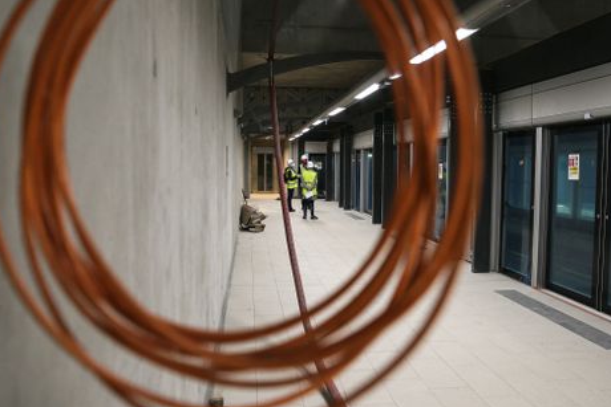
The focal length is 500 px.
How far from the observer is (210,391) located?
10.0 ft

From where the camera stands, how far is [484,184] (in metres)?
6.80

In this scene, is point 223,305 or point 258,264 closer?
point 223,305

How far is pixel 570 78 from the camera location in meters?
5.28

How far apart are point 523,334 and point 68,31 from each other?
15.9 ft

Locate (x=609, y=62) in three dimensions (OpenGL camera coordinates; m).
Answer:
(2.91, 1.35, -4.71)

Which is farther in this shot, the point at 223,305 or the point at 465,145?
the point at 223,305

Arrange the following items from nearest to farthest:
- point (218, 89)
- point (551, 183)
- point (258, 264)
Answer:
point (218, 89) → point (551, 183) → point (258, 264)

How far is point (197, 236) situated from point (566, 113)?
453cm

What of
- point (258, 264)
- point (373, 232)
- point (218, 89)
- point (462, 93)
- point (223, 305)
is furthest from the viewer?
point (373, 232)

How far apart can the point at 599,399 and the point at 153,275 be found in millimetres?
3278

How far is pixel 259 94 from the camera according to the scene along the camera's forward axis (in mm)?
12652

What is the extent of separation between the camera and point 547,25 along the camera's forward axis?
20.7 feet

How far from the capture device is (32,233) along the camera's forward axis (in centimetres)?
48

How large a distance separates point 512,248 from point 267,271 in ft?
15.5

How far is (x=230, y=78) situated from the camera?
408cm

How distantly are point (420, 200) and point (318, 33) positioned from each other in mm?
5984

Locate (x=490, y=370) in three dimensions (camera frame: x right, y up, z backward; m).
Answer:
(1.42, -1.28, -3.81)

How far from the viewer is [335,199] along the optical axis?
20421mm

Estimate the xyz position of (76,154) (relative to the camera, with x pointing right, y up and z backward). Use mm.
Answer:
(-338, 73, -759)

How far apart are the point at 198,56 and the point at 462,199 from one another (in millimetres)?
2030

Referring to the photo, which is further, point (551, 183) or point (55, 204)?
point (551, 183)

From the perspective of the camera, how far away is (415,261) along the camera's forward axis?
56 centimetres
